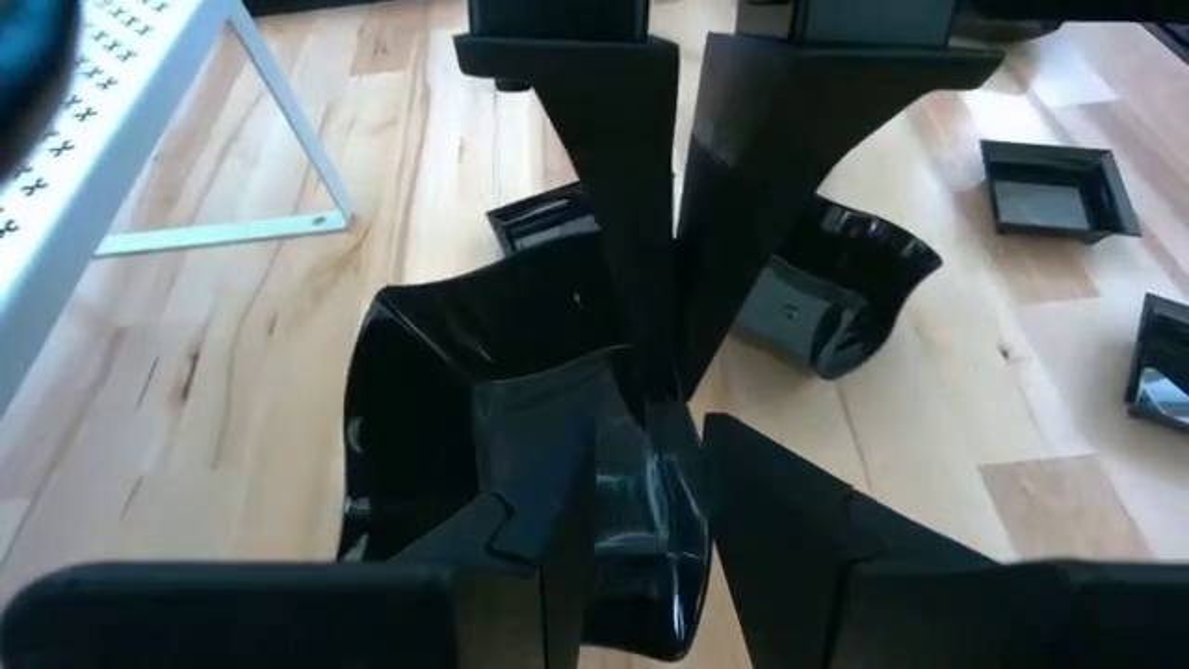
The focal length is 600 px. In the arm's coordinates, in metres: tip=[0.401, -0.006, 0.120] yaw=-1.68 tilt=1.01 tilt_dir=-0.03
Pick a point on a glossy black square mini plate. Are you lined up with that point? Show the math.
Glossy black square mini plate: at (550, 216)
Going straight down, the gripper lands at: (657, 470)
Offset right in the picture ≈ -0.049 m
Offset up in the picture ≈ 0.192 m
Picture right, in the arm's axes = (cos(yaw), sin(yaw)) = (cos(-1.68), sin(-1.68)) = (-0.109, -0.994)
Picture up, in the arm's axes = (-sin(yaw), cos(yaw)) = (0.994, -0.109)
Move = offset right * picture right + offset up * picture up = -0.049 * (-0.109, -0.994) + 0.192 * (0.994, -0.109) = (0.196, 0.028) m
Goal = tip + move = (0.401, -0.006) + (0.196, 0.028) = (0.597, 0.022) m
Distance to move = sqrt(0.196^2 + 0.028^2) = 0.198 m
Lined up (within 0.02 m)? 0.198 >= 0.02, so no
